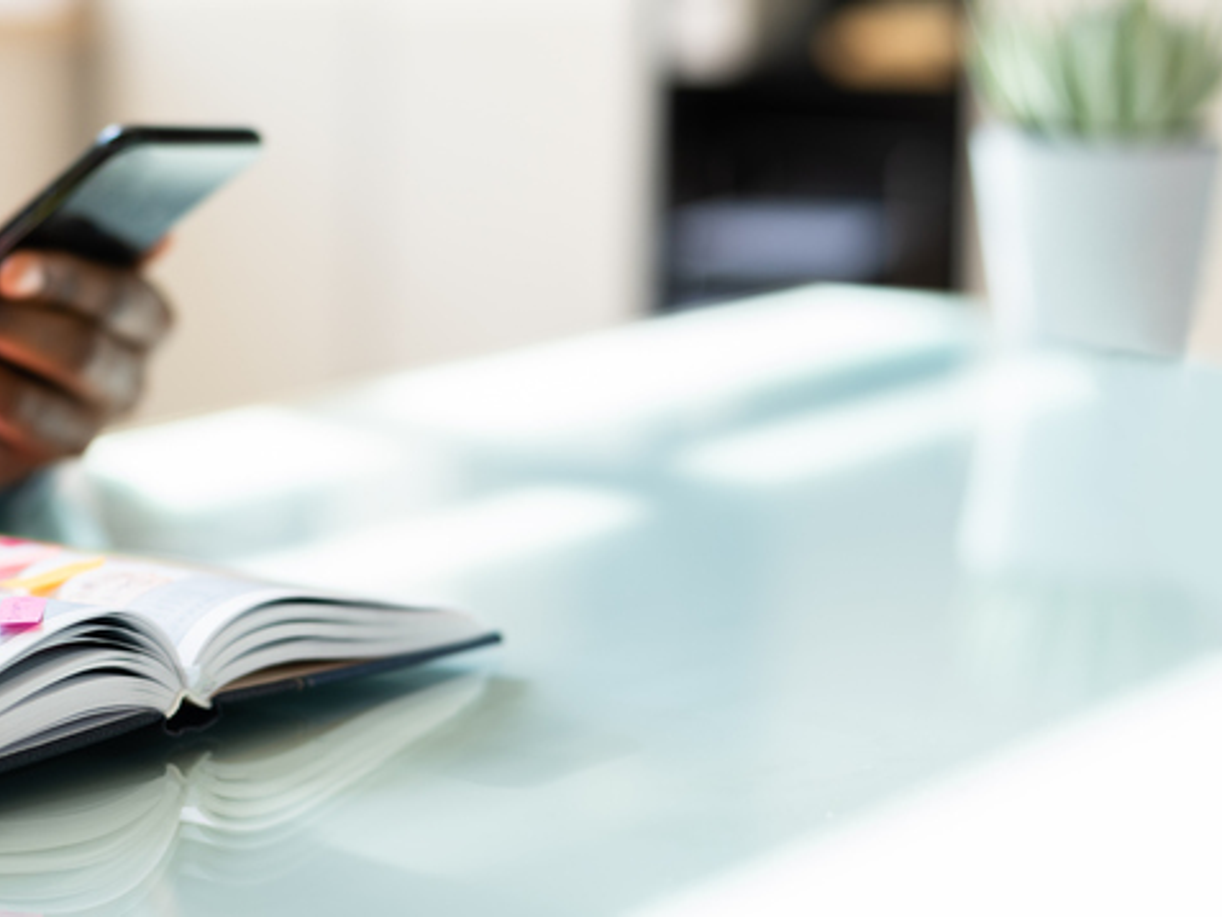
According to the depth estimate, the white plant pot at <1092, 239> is 151 cm from the camera.
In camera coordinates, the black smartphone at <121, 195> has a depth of 112 cm.
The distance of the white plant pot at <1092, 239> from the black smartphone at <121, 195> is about 60 cm.
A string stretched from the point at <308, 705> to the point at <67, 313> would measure 33 cm.
